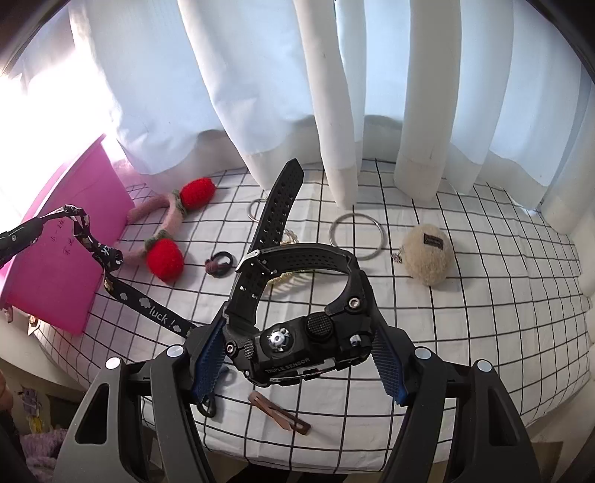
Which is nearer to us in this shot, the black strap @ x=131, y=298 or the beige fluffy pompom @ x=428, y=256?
the black strap

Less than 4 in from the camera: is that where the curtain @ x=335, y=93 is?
no

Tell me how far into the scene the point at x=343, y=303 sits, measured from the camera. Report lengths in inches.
2.9 in

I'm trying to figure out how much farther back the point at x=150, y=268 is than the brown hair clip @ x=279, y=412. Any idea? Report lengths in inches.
3.5 in

